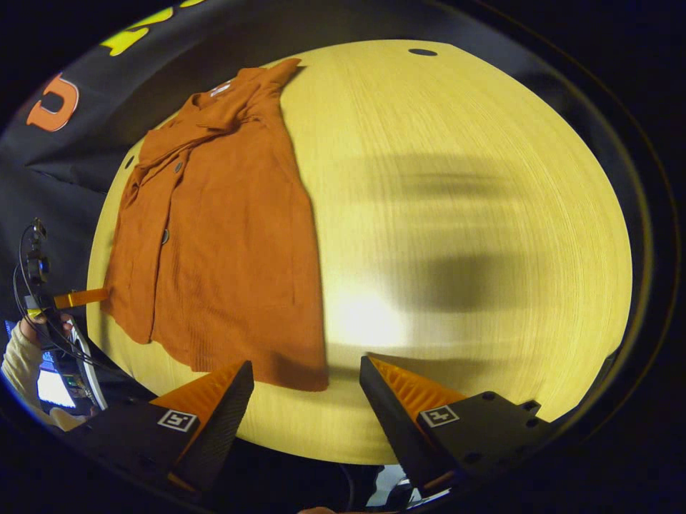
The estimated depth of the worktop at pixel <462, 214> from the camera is 15.9 centimetres.
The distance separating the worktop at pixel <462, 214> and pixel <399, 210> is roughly 5.1 centimetres.
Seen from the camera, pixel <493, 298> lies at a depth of 13.7 centimetres.
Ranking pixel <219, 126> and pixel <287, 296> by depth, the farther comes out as pixel <219, 126>.
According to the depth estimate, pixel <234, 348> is 16.4 centimetres from the camera.
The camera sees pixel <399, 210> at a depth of 17.3 centimetres.
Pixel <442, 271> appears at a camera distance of 15.2 centimetres.
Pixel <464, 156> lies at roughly 17.1 centimetres from the camera.
